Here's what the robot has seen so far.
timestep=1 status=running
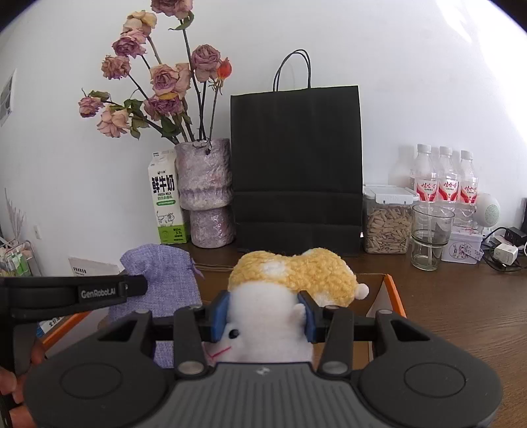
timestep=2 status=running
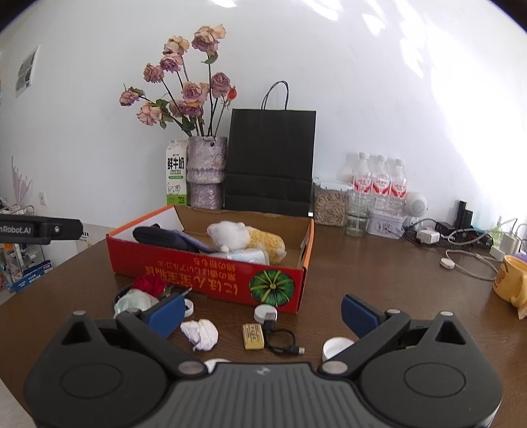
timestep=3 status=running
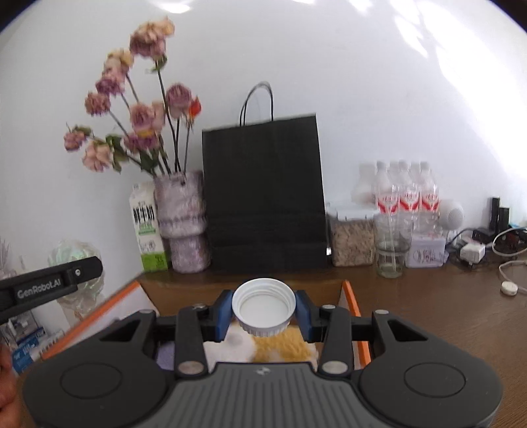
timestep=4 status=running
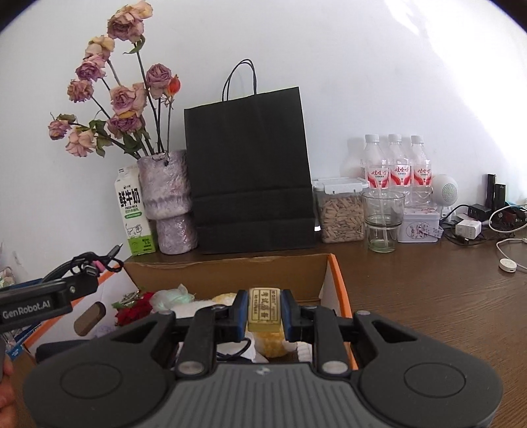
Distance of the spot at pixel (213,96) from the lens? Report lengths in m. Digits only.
0.524
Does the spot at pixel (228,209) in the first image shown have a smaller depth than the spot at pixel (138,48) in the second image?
yes
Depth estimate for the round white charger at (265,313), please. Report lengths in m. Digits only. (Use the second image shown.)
0.305
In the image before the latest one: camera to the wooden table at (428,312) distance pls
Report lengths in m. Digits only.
0.308
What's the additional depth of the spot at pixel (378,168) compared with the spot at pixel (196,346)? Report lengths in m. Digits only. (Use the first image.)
0.432
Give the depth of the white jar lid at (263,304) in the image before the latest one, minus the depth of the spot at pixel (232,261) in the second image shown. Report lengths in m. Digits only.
-0.173
